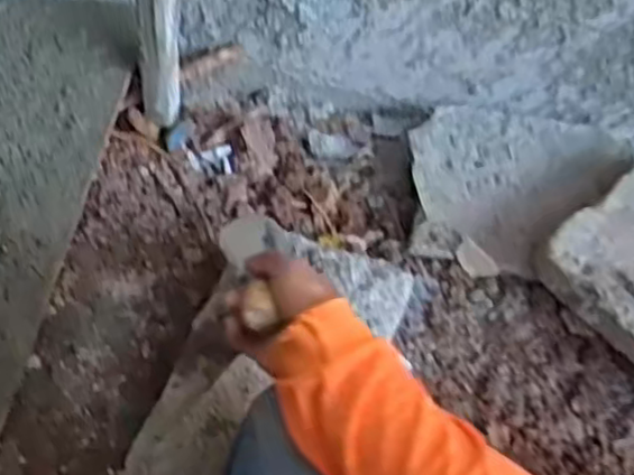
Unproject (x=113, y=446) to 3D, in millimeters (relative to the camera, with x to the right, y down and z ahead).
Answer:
(-243, 250, 863)

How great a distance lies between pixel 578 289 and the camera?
0.959 metres

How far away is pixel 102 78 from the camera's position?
1004 mm

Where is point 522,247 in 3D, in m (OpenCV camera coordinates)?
(0.241, 0.017, 1.044)

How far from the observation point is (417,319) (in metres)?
1.011

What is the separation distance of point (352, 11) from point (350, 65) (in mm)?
108

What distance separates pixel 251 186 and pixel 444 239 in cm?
27.1

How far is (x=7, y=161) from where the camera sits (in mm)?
919

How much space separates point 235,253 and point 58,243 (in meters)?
0.287

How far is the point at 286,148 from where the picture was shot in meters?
1.144

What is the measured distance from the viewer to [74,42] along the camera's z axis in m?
1.042

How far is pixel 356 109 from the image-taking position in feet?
3.835

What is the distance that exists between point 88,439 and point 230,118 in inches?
19.75

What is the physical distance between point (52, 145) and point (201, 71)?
0.827 ft

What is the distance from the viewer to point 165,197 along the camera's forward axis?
40.74 inches

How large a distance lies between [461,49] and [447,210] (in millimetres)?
200

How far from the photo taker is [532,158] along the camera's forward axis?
42.31 inches

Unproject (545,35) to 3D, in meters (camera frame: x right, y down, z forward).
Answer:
(0.250, -0.232, 1.003)
